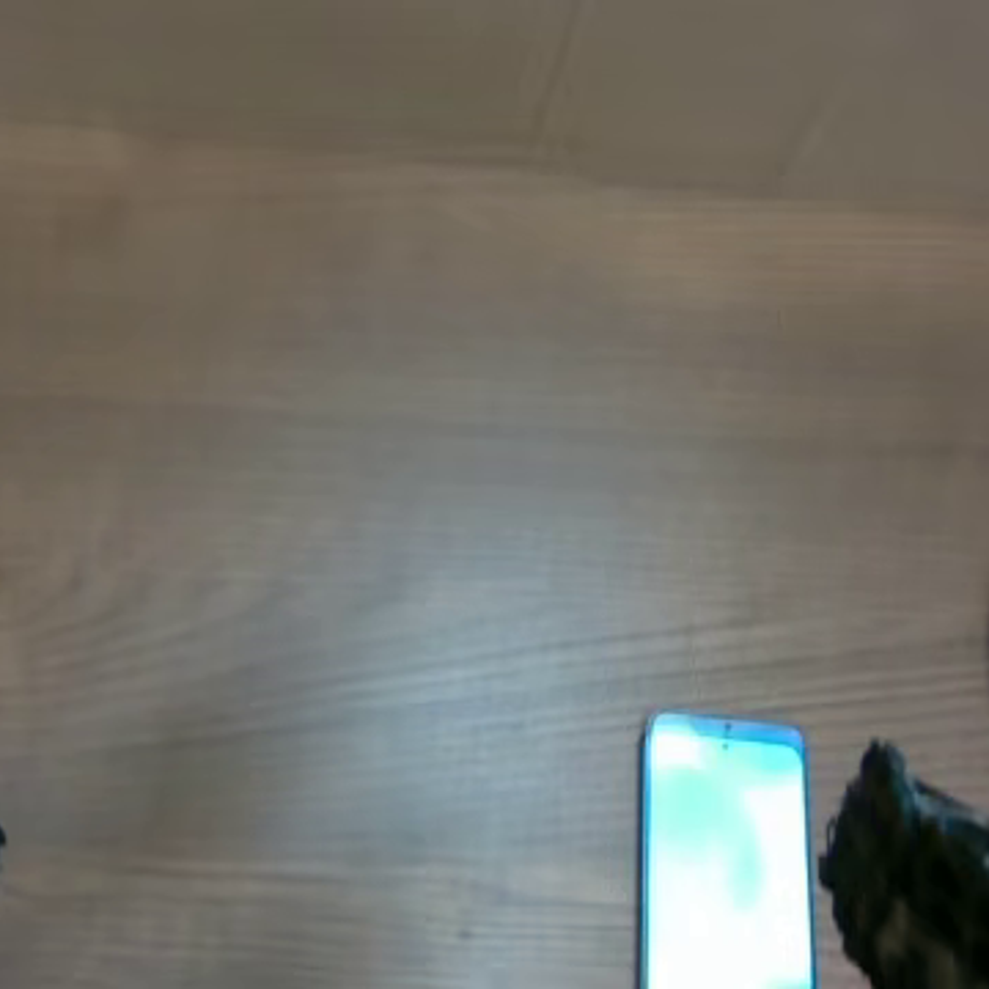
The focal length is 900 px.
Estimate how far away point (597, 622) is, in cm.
42.9
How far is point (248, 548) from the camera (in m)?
0.421
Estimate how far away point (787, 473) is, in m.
0.469
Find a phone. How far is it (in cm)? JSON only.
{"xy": [721, 765], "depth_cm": 40.3}
